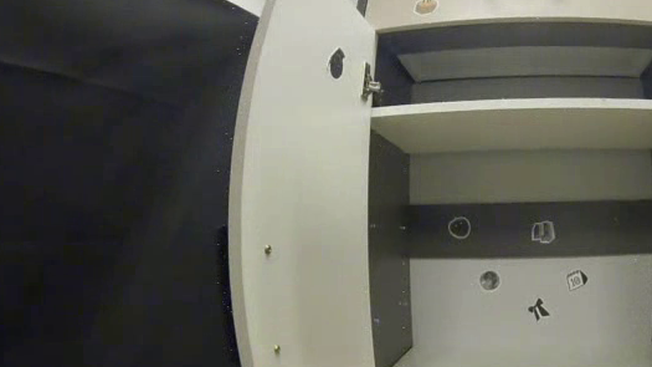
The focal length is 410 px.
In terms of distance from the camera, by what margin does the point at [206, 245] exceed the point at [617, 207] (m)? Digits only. 0.484
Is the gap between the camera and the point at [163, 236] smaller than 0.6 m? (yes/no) no
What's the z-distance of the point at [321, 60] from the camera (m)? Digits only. 0.435
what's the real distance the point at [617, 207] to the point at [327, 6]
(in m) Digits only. 0.607
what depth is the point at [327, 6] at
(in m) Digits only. 0.441
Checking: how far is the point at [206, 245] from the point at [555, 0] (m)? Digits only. 0.997
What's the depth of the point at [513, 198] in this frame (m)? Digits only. 0.663
